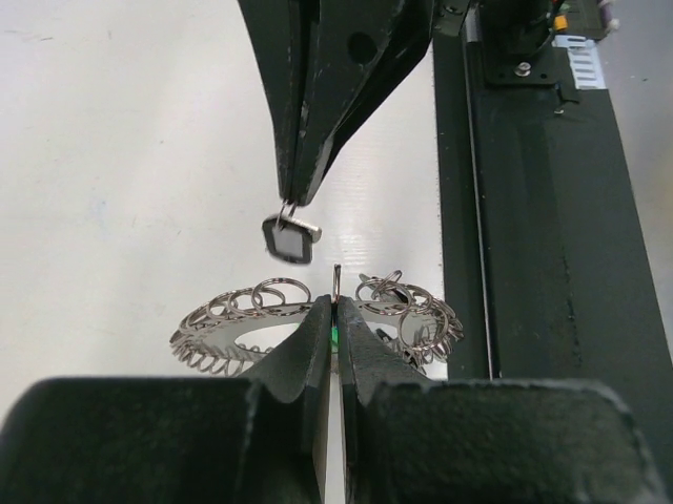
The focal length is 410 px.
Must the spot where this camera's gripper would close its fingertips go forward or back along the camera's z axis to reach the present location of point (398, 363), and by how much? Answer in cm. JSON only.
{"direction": "back", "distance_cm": 6.3}

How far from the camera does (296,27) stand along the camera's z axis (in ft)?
0.356

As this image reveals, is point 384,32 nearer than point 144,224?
Yes

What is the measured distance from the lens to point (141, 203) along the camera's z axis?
36.8 centimetres

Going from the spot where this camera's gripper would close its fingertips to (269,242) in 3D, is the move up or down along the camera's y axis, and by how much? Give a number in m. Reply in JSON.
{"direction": "up", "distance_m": 0.024}

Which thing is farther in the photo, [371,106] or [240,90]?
[240,90]

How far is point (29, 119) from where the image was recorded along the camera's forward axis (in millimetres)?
405

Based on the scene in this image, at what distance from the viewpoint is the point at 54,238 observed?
357mm

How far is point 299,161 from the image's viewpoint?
0.147m

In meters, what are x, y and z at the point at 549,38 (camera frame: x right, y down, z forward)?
(0.213, -0.223, 0.412)

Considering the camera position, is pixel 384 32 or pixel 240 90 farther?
pixel 240 90

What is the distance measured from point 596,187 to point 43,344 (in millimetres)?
479

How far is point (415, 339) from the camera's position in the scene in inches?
7.63

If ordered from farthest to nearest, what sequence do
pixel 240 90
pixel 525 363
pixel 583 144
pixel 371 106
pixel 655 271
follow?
1. pixel 240 90
2. pixel 583 144
3. pixel 655 271
4. pixel 525 363
5. pixel 371 106

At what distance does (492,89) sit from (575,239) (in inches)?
6.56

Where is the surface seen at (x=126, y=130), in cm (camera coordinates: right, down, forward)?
(-20.6, -12.4, 39.7)

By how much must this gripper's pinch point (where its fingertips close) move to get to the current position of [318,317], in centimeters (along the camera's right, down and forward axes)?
(-0.4, 0.0, -3.0)

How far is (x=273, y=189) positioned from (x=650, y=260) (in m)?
0.321

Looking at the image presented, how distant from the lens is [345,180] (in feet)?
1.220

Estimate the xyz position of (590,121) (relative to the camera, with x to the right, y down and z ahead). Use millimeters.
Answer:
(236, -129, 382)

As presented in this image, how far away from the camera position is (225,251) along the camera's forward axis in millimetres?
349

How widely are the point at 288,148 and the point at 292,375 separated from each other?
88 mm

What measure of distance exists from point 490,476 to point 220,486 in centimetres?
1.9

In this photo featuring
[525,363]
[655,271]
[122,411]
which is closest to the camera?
[122,411]

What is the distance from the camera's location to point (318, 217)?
359 millimetres

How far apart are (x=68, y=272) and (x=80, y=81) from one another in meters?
0.212

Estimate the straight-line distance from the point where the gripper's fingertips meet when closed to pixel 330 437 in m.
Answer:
0.057
